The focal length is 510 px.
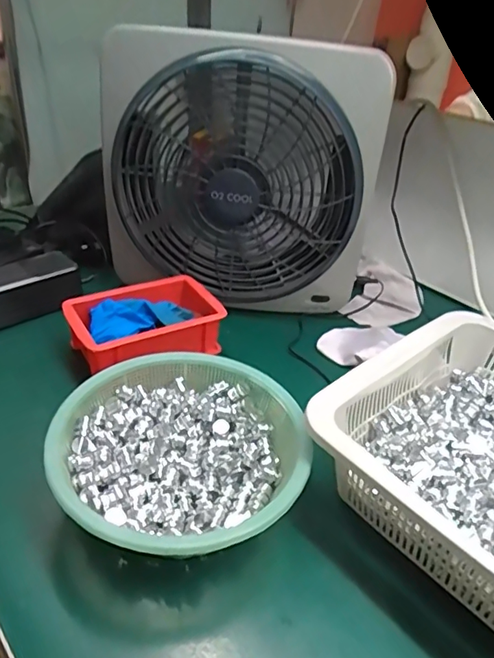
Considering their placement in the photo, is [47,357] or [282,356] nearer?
[47,357]

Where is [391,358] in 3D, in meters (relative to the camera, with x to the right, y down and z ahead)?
(0.122, 0.025, 0.430)

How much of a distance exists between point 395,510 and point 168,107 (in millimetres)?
444

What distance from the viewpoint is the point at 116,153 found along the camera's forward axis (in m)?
0.565

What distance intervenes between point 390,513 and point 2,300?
1.461 ft

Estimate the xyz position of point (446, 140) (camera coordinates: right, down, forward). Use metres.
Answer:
(0.258, -0.244, 0.659)

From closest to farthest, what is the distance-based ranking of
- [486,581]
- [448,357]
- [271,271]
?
[486,581]
[448,357]
[271,271]

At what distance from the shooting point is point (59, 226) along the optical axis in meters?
0.726

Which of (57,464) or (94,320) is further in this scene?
(94,320)

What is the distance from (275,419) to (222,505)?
8.6 centimetres

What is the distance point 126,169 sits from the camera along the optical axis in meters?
0.573

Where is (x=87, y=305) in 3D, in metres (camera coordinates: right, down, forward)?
(-0.167, -0.025, 0.531)

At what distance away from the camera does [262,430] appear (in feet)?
1.401

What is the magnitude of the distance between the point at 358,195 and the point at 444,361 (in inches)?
7.64

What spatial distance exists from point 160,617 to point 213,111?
46.7 centimetres

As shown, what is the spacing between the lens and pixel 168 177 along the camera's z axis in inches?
22.27

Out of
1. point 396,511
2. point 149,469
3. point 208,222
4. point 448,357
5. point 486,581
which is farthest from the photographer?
point 208,222

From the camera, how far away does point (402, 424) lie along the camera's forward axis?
0.422 metres

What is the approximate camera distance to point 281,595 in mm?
359

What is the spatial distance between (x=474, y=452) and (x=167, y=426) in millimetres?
242

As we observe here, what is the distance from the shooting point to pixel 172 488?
383 millimetres

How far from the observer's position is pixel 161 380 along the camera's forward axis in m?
0.450

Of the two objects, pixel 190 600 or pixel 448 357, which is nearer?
pixel 190 600
